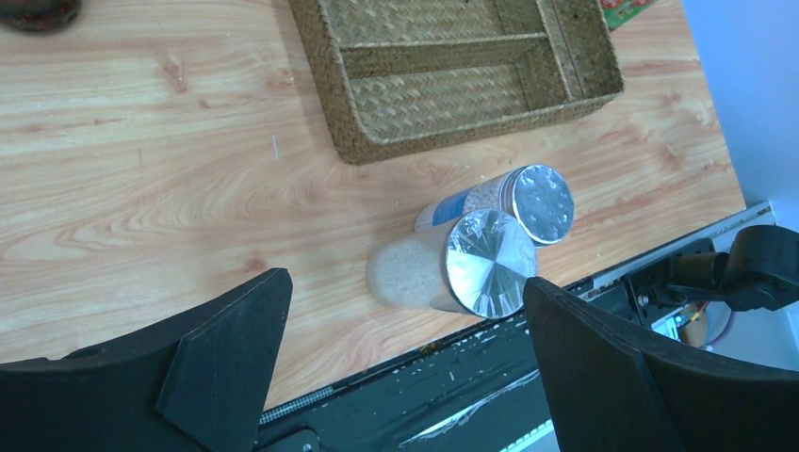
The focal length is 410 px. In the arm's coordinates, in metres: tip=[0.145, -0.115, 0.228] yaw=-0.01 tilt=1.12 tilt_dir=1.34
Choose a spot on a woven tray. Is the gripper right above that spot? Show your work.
Woven tray: at (442, 72)
Spot straight below the gripper: (300, 297)
Gap right in the picture ≈ 0.135 m
Gap up in the picture ≈ 0.246 m
Picture right, in the arm's axes = (cos(yaw), sin(yaw)) = (cos(-0.01), sin(-0.01)) = (1.000, -0.010)
Picture up, in the arm's axes = (-sin(yaw), cos(yaw)) = (0.010, 1.000)
Move = gap right × picture right + gap up × picture up = 0.135 × (1.000, -0.010) + 0.246 × (0.010, 1.000) = (0.137, 0.245) m
Target = tip + move = (0.145, -0.115) + (0.137, 0.245) = (0.282, 0.130) m
Length of the move = √(0.137² + 0.245²) = 0.281 m
Lined up (within 0.02 m)? 0.281 ≥ 0.02, so no
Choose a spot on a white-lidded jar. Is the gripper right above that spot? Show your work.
White-lidded jar: at (459, 266)
Spot straight below the gripper: (300, 297)
Gap right in the picture ≈ 0.065 m
Gap up in the picture ≈ 0.017 m
Picture right, in the arm's axes = (cos(yaw), sin(yaw)) = (cos(-0.01), sin(-0.01)) = (1.000, -0.010)
Picture up, in the arm's axes = (-sin(yaw), cos(yaw)) = (0.010, 1.000)
Move = gap right × picture right + gap up × picture up = 0.065 × (1.000, -0.010) + 0.017 × (0.010, 1.000) = (0.065, 0.016) m
Target = tip + move = (0.145, -0.115) + (0.065, 0.016) = (0.210, -0.099) m
Length of the move = √(0.065² + 0.016²) = 0.067 m
Lined up (within 0.02 m)? 0.067 ≥ 0.02, so no
